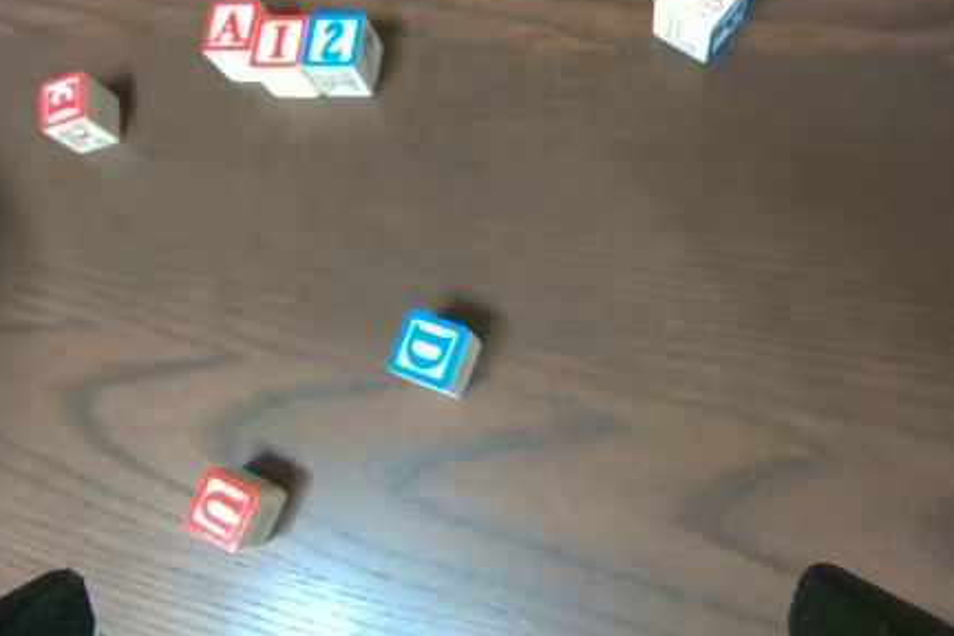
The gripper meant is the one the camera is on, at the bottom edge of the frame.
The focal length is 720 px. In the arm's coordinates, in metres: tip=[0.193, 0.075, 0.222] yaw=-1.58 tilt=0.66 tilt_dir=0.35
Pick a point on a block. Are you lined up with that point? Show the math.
Block: pixel (440, 350)
Spot straight below the gripper: (572, 535)
Error right in the picture: about -0.052 m
Error up in the picture: about 0.081 m
Picture right, in the arm's axes = (cos(yaw), sin(yaw)) = (cos(-1.58), sin(-1.58)) = (-0.009, -1.000)
Picture up, in the arm's axes = (-sin(yaw), cos(yaw)) = (1.000, -0.009)
Move = error right * picture right + error up * picture up = -0.052 * (-0.009, -1.000) + 0.081 * (1.000, -0.009) = (0.081, 0.051) m
Goal = tip + move = (0.193, 0.075) + (0.081, 0.051) = (0.274, 0.126) m
Distance to move = sqrt(0.081^2 + 0.051^2) = 0.096 m
Lined up (within 0.02 m)? 0.096 >= 0.02, so no
